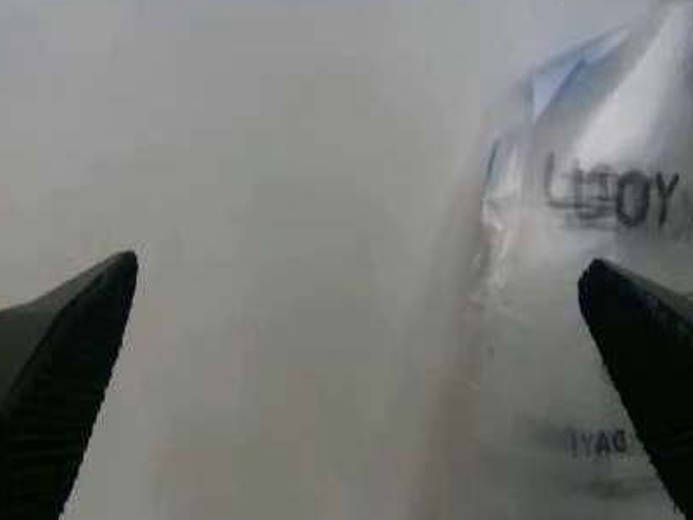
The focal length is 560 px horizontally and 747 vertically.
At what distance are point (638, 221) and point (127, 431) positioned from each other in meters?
0.41

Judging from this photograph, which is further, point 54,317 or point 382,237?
point 382,237

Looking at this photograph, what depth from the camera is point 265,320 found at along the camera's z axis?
17.31 inches

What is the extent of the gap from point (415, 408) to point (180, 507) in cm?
20.6

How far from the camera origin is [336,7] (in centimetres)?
40.4

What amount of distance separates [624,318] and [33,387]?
101mm

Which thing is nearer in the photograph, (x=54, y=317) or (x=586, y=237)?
(x=54, y=317)

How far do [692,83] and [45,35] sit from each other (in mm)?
459

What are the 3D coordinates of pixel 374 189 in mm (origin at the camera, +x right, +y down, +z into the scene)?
(21, -40, 433)

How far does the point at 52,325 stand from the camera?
91 millimetres

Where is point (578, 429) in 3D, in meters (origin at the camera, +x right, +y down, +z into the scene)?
(0.173, 0.095, 0.428)

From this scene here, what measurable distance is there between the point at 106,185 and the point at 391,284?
0.22 metres

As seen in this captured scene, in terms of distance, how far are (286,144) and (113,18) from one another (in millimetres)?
137

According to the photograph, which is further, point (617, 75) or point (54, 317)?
point (617, 75)

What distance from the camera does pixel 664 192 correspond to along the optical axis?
423 mm

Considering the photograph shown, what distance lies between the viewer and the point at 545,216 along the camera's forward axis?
41.3 cm

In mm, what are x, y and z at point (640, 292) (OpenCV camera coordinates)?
(52, 4, 103)

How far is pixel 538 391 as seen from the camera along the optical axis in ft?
1.38

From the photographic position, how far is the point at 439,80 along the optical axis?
0.42m

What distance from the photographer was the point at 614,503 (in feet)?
1.45

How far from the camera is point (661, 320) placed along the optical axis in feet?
0.32
